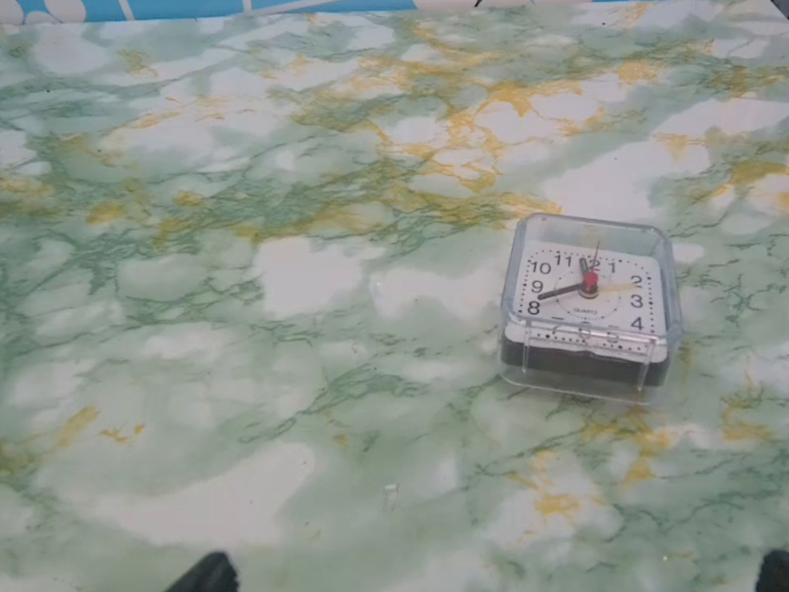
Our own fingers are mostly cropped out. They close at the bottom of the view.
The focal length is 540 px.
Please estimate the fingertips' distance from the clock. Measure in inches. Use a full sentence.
Measured at the fingertips, my distance to the clock is 4.3 inches.
